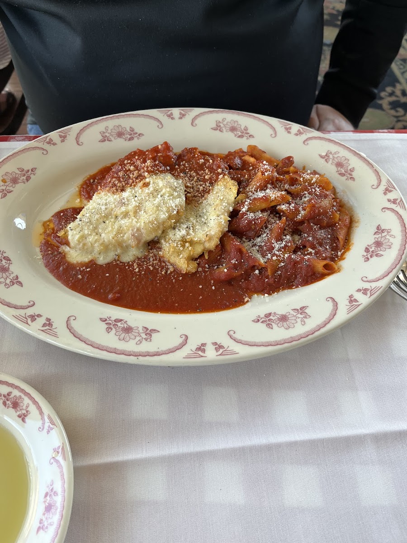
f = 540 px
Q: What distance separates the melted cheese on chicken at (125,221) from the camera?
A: Approx. 399 millimetres
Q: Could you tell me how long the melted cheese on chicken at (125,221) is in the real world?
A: Approx. 100 millimetres
